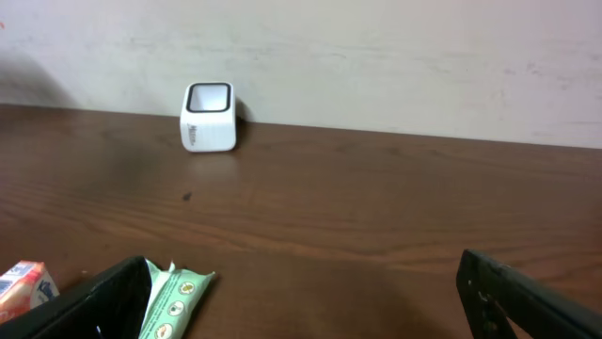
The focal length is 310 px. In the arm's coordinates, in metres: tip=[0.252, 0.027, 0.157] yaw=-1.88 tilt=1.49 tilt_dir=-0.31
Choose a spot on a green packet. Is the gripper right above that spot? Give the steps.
Green packet: at (179, 287)
Spot straight below the gripper: below the image
Error right in the image ≈ -0.097 m
Error up in the image ≈ 0.104 m
Image right, in the arm's axes = (cos(yaw), sin(yaw)) = (cos(-1.88), sin(-1.88)) = (-0.304, -0.953)
Image up, in the arm's axes = (-sin(yaw), cos(yaw)) = (0.953, -0.304)
Move = error right × image right + error up × image up = -0.097 × (-0.304, -0.953) + 0.104 × (0.953, -0.304) = (0.129, 0.061) m
Goal = tip + move = (0.252, 0.027) + (0.129, 0.061) = (0.381, 0.088) m
Distance to move = √(0.129² + 0.061²) = 0.143 m
Lined up (within 0.02 m)? 0.143 ≥ 0.02, so no
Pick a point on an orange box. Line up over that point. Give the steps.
Orange box: at (28, 287)
Spot straight below the gripper: below the image
Error right in the image ≈ -0.200 m
Error up in the image ≈ 0.086 m
Image right, in the arm's axes = (cos(yaw), sin(yaw)) = (cos(-1.88), sin(-1.88)) = (-0.304, -0.953)
Image up, in the arm's axes = (-sin(yaw), cos(yaw)) = (0.953, -0.304)
Move = error right × image right + error up × image up = -0.200 × (-0.304, -0.953) + 0.086 × (0.953, -0.304) = (0.143, 0.164) m
Goal = tip + move = (0.252, 0.027) + (0.143, 0.164) = (0.395, 0.191) m
Distance to move = √(0.143² + 0.164²) = 0.218 m
Lined up before the move (within 0.02 m)? 0.218 ≥ 0.02, so no
